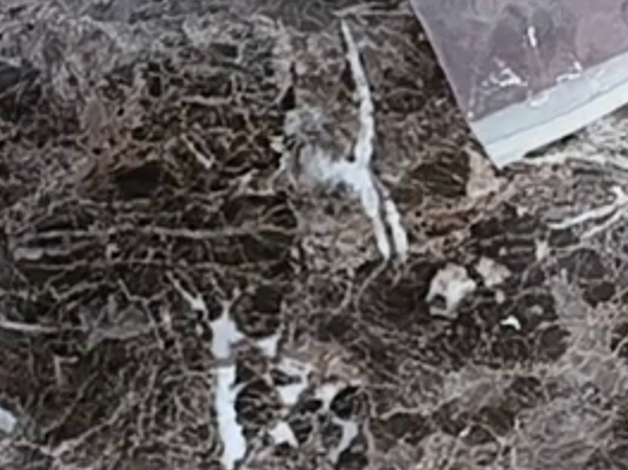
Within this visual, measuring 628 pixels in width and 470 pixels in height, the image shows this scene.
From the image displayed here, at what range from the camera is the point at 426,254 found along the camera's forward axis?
231mm

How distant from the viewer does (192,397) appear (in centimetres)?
20.1

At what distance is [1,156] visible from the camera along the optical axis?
19.5 cm

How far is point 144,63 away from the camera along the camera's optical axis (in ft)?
0.70

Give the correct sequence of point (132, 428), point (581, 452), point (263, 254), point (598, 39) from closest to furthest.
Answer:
point (132, 428) < point (263, 254) < point (581, 452) < point (598, 39)

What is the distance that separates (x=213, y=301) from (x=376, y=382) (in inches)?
1.92

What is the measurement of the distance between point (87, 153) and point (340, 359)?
0.09 meters

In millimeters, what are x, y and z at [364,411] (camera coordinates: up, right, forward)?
(-47, 13, 216)

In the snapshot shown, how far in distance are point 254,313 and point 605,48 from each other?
0.518ft

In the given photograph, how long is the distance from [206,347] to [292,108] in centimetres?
7.0

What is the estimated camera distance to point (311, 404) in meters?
0.21

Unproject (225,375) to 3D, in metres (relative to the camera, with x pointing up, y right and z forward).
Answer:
(-0.036, -0.022, 0.205)

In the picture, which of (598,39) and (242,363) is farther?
(598,39)

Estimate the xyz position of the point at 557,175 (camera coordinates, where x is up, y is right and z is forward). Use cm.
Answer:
(1.8, 7.7, 25.3)

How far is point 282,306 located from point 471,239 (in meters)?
0.06

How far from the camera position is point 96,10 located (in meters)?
0.21

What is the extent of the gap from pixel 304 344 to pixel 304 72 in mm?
76

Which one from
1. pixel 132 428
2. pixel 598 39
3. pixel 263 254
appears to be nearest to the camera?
pixel 132 428

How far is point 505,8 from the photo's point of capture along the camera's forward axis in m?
0.26

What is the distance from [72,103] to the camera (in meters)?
0.20

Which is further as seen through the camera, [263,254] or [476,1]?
[476,1]

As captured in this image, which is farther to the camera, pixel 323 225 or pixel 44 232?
pixel 323 225

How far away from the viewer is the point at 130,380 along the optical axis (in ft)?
0.65
